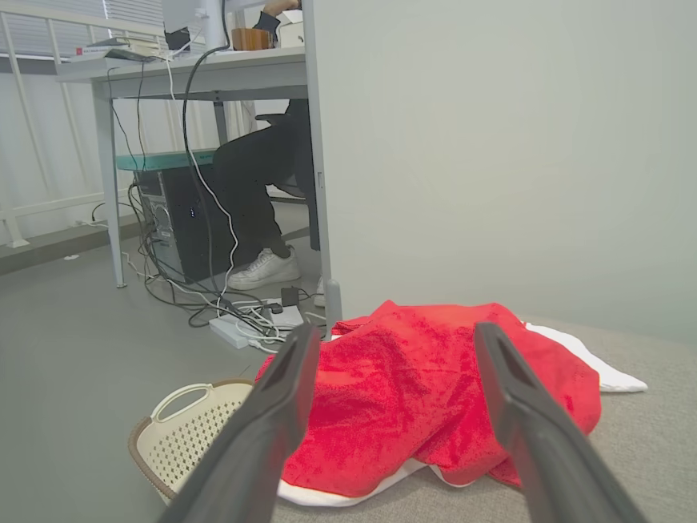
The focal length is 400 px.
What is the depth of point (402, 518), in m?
0.256
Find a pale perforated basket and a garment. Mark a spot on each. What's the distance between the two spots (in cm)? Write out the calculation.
Pale perforated basket: pixel (169, 439), depth ~ 67.9 cm
Garment: pixel (400, 407), depth ~ 27.9 cm
Difference in the image plane ~ 44.7 cm
Depth difference = 67.9 - 27.9 = 40.0 cm
Total distance = sqrt(difference in the image plane**2 + depth difference**2) = sqrt(44.7**2 + 40.0**2) = 60.0 cm
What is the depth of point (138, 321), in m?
1.319
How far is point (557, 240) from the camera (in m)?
0.745
